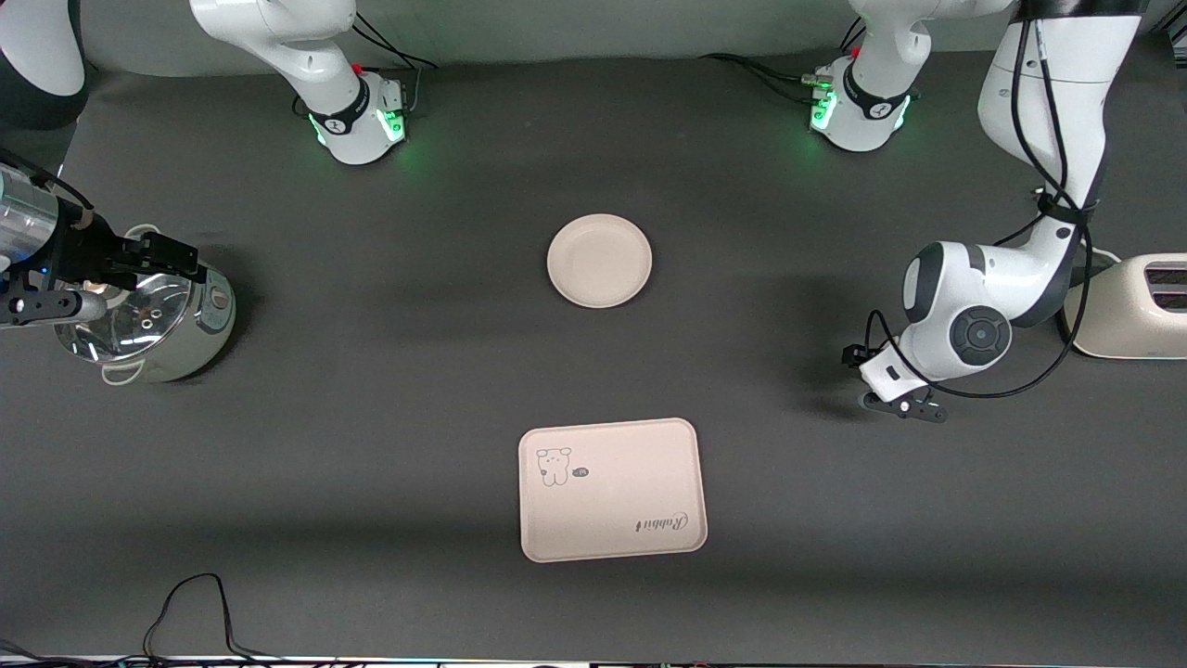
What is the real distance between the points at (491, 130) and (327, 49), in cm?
33.9
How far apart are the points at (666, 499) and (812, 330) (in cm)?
40.4
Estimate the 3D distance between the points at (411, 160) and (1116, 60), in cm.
112.4
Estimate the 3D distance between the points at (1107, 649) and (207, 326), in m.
1.533
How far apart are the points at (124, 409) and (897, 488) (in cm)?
136.5
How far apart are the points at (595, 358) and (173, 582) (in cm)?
79.1
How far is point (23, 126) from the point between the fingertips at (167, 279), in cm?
28.7
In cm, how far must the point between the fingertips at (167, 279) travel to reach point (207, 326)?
38.0
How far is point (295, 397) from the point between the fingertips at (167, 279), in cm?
40.9
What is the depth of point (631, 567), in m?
0.973
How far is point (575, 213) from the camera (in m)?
1.196
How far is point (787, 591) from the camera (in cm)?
95.0
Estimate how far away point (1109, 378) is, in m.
1.034
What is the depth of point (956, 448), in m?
1.013
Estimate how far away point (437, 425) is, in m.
1.067
